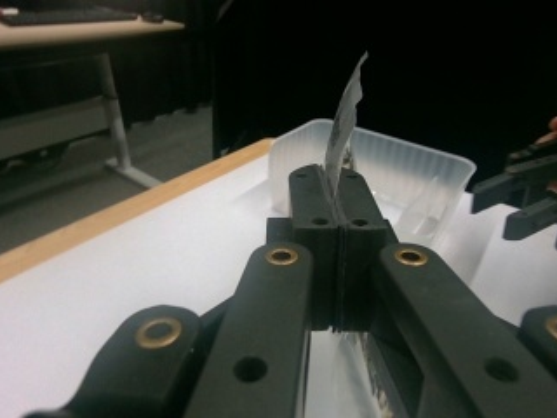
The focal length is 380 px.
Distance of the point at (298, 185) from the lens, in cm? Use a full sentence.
The z-distance from the camera to the point at (298, 185) is 11.3 centimeters.
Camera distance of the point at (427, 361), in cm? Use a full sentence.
The z-distance from the camera to the point at (427, 361) is 5.6 centimeters.
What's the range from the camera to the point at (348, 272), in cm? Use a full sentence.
From the viewpoint of this photo, the point at (348, 272) is 8.8 centimeters away.
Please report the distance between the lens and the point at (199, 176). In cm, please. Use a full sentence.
The estimated depth of the point at (199, 176) from the camera is 61.5 centimeters.
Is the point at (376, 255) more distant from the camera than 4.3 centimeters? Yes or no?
yes
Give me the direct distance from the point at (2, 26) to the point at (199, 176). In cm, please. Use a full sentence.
Measured point to point, the point at (2, 26) and the point at (199, 176) are 102.2 centimeters apart.
